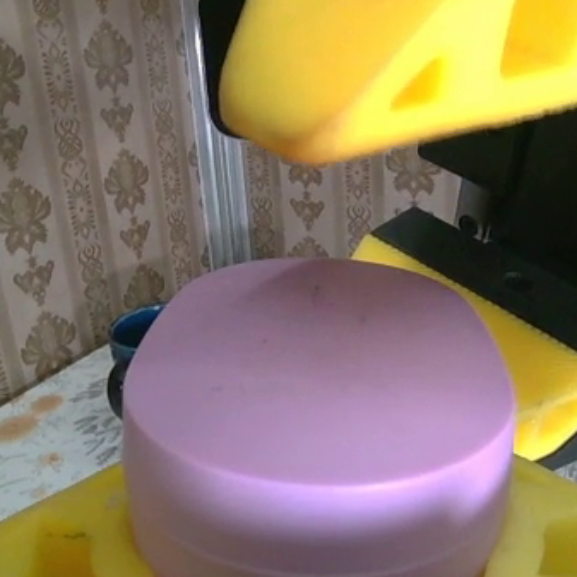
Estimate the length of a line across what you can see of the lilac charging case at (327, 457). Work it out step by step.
Real size ≈ 3.4 cm
Edge pixels: (124, 457), (511, 457)
Apparent size = 511 − 124 = 387 px
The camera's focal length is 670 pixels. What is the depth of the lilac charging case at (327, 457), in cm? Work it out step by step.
Depth = focal length × real size ÷ apparent size = 670 × 3.4 ÷ 387 = 5.9 cm
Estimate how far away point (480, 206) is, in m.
0.157
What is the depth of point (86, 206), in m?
0.699
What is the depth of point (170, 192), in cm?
81.4
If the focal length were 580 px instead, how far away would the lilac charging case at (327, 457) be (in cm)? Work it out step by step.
Depth = focal length × real size ÷ apparent size = 580 × 3.4 ÷ 387 = 5.1 cm
